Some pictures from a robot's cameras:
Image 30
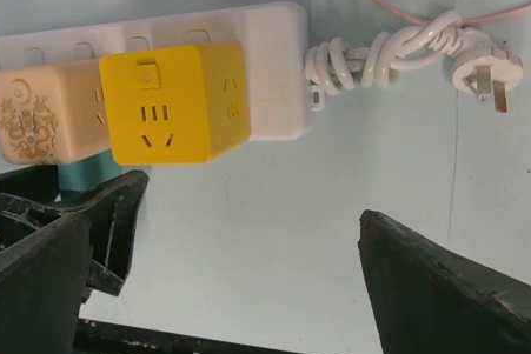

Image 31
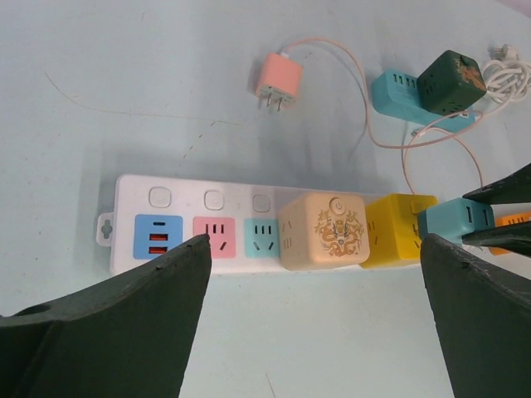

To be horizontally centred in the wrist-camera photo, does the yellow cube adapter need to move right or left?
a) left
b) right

a

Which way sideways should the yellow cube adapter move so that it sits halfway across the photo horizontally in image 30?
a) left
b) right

b

